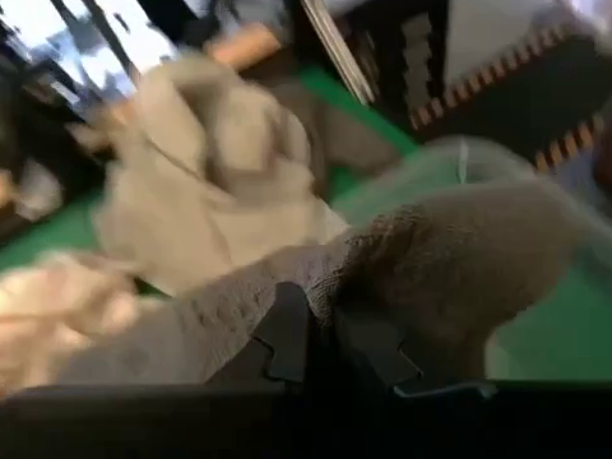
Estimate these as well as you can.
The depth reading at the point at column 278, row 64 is 64.9 cm.
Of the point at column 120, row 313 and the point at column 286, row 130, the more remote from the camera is the point at column 286, row 130.
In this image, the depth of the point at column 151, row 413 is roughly 3.4 cm.
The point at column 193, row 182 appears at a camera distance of 42.6 cm.
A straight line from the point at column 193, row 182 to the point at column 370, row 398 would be 38.9 cm long.
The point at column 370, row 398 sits 6.6 cm from the camera.
